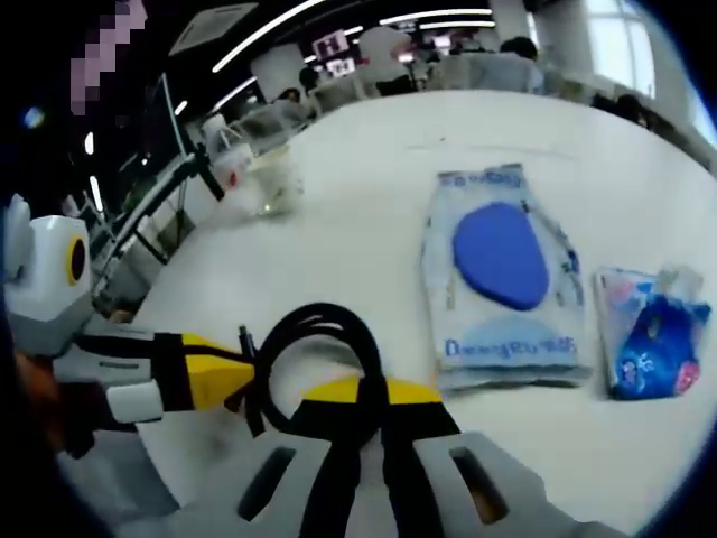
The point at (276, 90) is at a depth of 3653 millimetres.
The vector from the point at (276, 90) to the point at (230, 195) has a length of 5165 millimetres.
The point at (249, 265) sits 261 millimetres from the camera.
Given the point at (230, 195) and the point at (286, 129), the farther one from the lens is the point at (286, 129).
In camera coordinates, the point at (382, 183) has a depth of 288 millimetres.
